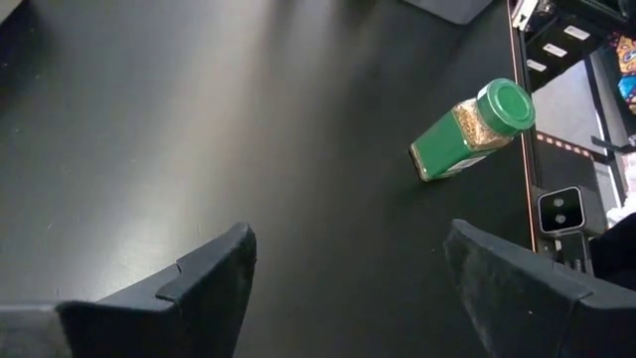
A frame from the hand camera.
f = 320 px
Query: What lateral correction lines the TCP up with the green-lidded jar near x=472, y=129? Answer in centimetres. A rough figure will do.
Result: Right: 11 cm.
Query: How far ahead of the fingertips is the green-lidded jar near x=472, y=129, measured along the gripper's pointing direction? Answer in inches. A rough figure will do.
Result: 6 in.
